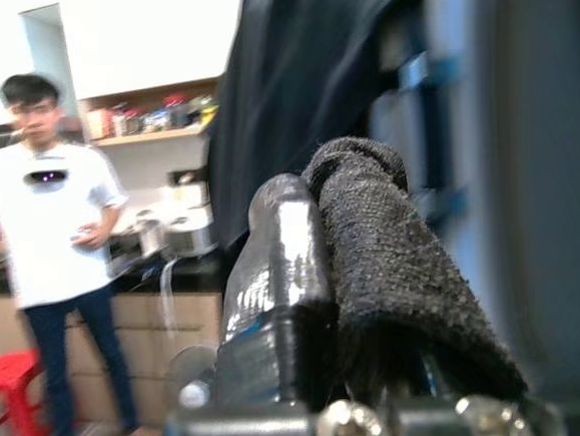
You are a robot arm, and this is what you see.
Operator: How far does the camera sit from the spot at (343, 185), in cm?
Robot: About 7.2 centimeters
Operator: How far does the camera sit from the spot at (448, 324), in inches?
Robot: About 3.1 inches
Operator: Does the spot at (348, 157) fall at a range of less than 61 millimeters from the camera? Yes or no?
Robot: No
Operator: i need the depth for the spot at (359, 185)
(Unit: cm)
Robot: About 7.0 centimeters
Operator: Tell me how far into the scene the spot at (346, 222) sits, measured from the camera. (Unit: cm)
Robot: About 6.5 centimeters
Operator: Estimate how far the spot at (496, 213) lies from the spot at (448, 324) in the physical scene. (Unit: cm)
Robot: About 19.4 centimeters
